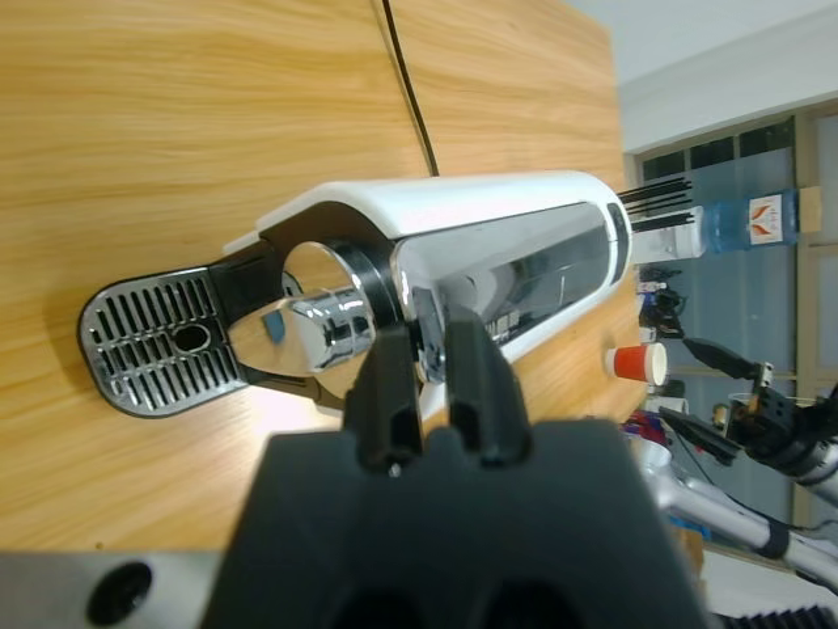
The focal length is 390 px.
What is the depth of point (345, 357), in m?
0.145
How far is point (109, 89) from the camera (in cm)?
23.4
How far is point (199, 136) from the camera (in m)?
0.271
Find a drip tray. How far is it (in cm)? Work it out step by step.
Pixel: (152, 337)
Endpoints: (134, 280), (179, 411)
Size in pixels = sqrt((179 - 134)**2 + (411 - 280)**2) = 139 px
True size ~ 8.3 cm
Distance = focal length * true size / size in pixels = 390 * 8.3 / 139 = 23.3 cm
